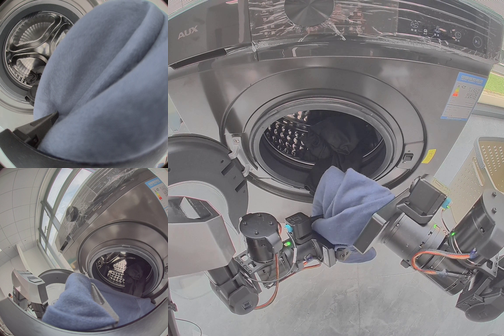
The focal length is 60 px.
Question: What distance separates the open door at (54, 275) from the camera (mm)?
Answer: 307 mm

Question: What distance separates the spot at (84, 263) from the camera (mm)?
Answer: 302 mm

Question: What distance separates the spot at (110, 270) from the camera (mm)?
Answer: 539 mm

